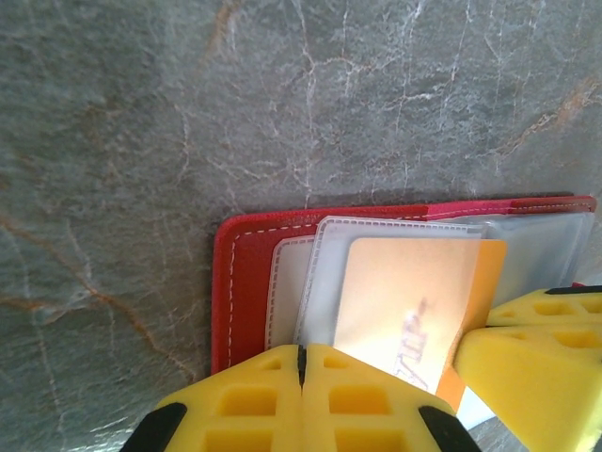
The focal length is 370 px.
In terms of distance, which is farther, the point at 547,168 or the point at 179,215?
the point at 547,168

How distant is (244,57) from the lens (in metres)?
0.068

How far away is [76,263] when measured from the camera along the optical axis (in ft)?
0.215

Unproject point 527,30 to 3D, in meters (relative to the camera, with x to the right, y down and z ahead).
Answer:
(0.065, -0.055, 0.103)

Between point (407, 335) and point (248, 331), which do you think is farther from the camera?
point (407, 335)

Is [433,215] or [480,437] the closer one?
[433,215]

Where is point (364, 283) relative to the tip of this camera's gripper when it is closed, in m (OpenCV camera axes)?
(0.016, -0.020, 0.001)

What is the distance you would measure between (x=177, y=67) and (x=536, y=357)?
11.1cm

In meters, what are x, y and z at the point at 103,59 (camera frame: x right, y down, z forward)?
(-0.030, -0.026, 0.057)

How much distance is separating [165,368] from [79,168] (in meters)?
0.047

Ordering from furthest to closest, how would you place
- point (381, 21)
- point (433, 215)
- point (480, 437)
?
point (480, 437) → point (433, 215) → point (381, 21)

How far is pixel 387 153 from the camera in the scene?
0.093 meters

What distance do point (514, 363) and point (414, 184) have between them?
0.058 metres

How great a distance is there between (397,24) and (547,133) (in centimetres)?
7.8

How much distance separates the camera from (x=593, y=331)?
10.2 centimetres

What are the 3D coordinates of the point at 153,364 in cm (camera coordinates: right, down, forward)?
(-3.1, 3.0, 8.0)

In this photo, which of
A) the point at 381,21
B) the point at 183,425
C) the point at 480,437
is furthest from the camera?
the point at 480,437

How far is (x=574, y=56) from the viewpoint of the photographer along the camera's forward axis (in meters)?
0.118

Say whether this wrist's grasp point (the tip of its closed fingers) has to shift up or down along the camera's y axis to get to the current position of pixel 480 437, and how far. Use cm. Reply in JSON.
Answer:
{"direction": "down", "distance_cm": 7.2}

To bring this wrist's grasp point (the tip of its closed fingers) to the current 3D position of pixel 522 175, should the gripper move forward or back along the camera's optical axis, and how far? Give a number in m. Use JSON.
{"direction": "forward", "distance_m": 0.033}

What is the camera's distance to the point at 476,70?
9.8cm

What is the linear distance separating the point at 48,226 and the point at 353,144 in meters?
0.063

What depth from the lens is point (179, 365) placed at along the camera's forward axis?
8.3cm

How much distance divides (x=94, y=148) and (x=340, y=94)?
50mm

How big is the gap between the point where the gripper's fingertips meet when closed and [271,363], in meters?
0.016

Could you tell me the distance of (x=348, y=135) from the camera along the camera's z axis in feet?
0.279

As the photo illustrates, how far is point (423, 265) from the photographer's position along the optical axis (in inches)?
3.98
